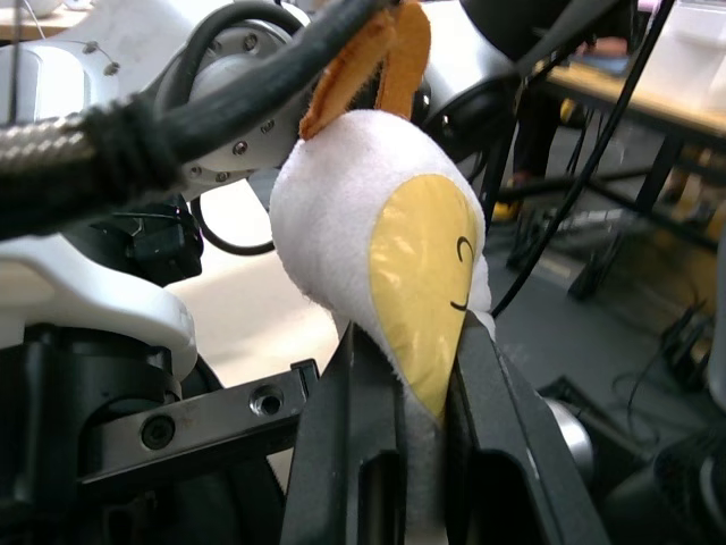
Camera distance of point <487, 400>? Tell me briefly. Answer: The range from the camera to point <487, 400> is 61 mm.
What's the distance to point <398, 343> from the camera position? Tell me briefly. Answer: The estimated depth of point <398, 343> from the camera is 63 mm.
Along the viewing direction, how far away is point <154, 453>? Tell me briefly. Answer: Relative to the camera, point <154, 453> sits at a depth of 93 mm.
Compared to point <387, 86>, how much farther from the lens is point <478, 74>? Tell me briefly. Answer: The difference in camera distance, point <478, 74> minus point <387, 86>, is 120 mm.
